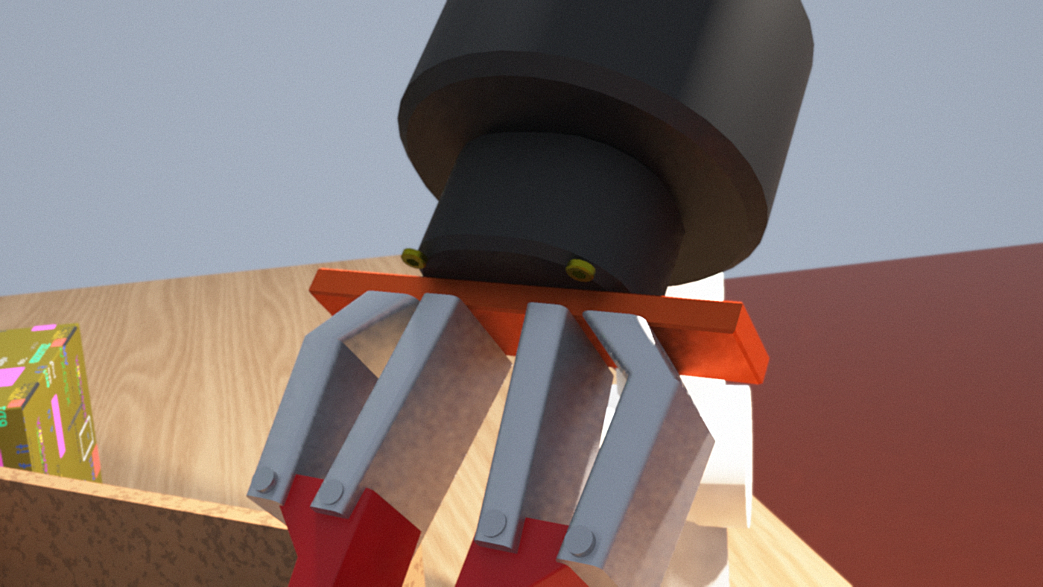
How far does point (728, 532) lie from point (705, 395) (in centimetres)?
28.8

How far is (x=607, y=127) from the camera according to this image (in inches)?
8.61

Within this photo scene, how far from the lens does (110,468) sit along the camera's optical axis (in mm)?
1068

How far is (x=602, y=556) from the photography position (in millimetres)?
184

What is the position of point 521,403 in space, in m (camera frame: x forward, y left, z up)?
(0.203, 0.000, -0.018)

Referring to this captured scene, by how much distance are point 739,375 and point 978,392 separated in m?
3.794

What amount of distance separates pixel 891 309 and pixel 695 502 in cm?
432.4

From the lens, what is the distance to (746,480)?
24.01 inches

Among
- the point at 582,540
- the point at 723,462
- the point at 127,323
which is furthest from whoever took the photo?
the point at 127,323

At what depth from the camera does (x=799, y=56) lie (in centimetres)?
23.7

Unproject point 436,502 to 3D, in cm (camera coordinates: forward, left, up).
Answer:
(22.8, 1.6, -3.8)

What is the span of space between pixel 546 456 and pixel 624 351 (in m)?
0.021

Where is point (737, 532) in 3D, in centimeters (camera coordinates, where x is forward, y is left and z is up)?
(87.1, -15.1, -16.7)

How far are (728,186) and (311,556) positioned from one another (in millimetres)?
97

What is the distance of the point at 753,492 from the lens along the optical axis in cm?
311.6

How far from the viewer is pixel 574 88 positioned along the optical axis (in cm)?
21.2

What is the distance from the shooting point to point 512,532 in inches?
7.54

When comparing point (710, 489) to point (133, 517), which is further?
point (710, 489)

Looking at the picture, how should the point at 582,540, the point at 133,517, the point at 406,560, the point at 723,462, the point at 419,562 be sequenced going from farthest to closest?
the point at 723,462
the point at 133,517
the point at 419,562
the point at 406,560
the point at 582,540

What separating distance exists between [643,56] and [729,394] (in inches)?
16.88

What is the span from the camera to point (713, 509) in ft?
2.000

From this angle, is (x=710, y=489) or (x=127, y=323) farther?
(x=127, y=323)
